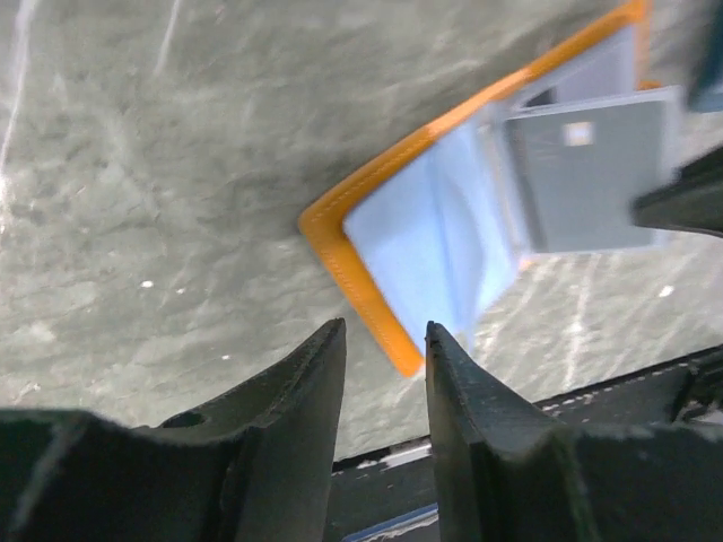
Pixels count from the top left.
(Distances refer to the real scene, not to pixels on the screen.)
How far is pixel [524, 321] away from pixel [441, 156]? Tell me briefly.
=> The straight-line distance between pixel [524, 321] and pixel [441, 156] is 131 mm.
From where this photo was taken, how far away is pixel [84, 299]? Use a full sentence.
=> The estimated depth of pixel [84, 299] from the camera is 166 mm.
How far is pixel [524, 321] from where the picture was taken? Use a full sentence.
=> From where the picture was taken, pixel [524, 321] is about 270 mm away.
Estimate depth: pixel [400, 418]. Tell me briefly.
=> Pixel [400, 418] sits 264 mm from the camera.
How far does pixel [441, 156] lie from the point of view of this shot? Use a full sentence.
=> The estimated depth of pixel [441, 156] from the camera is 180 mm.
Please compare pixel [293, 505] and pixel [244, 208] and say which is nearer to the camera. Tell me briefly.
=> Depth-wise, of pixel [293, 505] and pixel [244, 208], the nearer is pixel [293, 505].
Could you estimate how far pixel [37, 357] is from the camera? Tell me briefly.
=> Pixel [37, 357] lies at roughly 169 mm from the camera.
